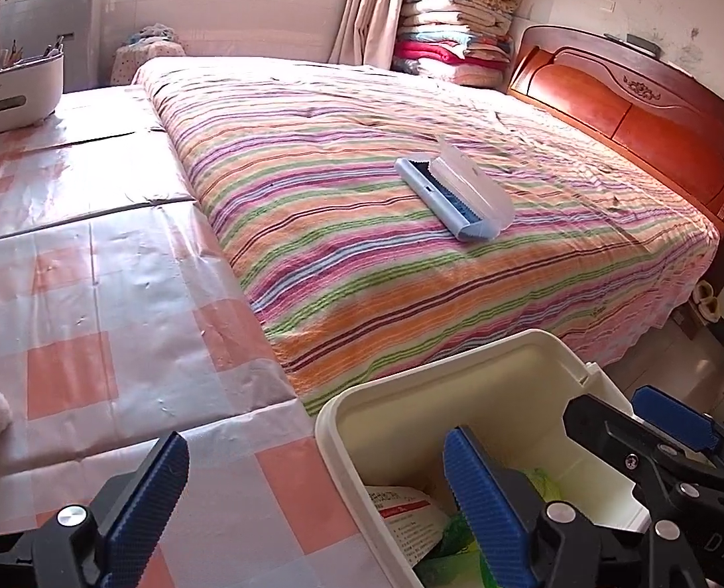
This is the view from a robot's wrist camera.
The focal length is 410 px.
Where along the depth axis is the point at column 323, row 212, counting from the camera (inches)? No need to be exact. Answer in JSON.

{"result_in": 15}

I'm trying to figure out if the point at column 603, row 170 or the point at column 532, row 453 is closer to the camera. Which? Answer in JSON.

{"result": "point at column 532, row 453"}

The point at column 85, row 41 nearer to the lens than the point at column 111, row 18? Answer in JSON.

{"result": true}

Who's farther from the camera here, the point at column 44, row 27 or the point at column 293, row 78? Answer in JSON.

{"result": "point at column 44, row 27"}

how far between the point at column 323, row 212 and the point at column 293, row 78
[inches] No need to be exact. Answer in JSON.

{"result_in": 29}

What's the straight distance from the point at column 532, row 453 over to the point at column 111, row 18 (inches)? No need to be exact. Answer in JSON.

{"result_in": 107}

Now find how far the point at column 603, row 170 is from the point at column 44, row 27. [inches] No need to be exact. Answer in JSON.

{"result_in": 92}

